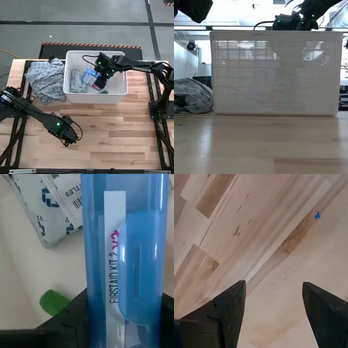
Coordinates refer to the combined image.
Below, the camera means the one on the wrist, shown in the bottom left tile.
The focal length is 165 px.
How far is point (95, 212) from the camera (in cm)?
7.0
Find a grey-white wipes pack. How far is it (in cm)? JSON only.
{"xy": [46, 204], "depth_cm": 17.9}
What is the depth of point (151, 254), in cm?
7.1
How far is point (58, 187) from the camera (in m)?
0.178
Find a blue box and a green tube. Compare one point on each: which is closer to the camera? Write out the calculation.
Blue box: pixel (126, 234), depth ≈ 6.9 cm
Green tube: pixel (55, 302), depth ≈ 20.1 cm
Compare the depths: 6.9 < 20.1
Answer: blue box
